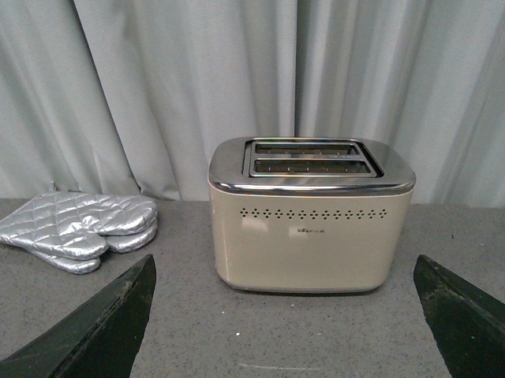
The toaster sits 35.3 cm from the camera.
The physical width of the toaster comes out to 23.0 cm.
